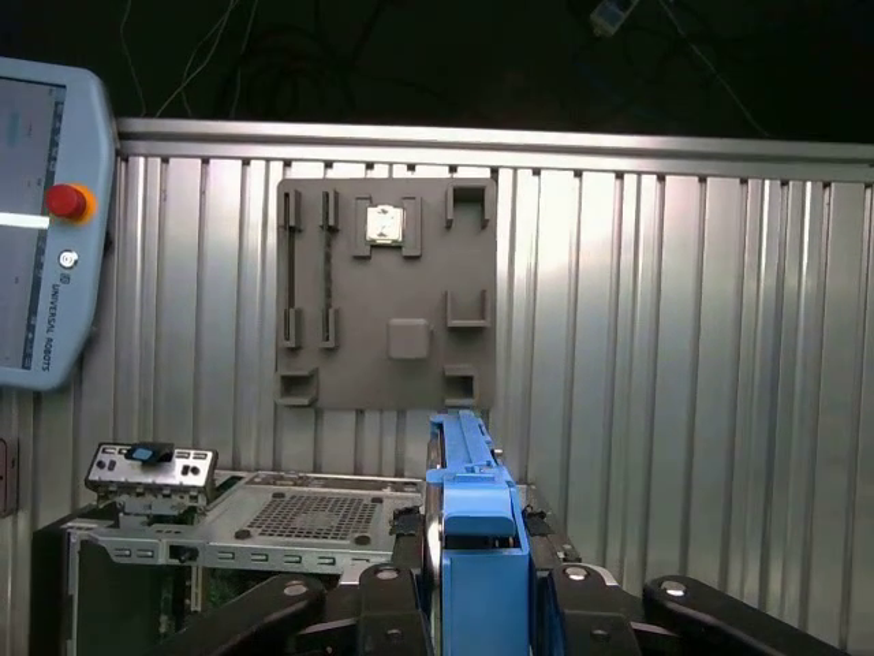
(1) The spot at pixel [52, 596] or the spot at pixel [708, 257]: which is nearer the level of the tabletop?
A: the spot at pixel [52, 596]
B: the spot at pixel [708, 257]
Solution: B
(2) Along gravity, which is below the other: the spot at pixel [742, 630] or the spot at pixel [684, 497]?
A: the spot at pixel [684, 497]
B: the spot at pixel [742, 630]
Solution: A
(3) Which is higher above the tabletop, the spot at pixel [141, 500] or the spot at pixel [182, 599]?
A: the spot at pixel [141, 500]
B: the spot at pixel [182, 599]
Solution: A
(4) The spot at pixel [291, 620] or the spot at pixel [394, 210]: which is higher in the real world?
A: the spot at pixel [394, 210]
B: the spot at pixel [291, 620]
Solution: B
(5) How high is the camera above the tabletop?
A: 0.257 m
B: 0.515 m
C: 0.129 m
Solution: B
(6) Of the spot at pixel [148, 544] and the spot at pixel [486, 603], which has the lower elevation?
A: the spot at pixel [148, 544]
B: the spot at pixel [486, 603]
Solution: A
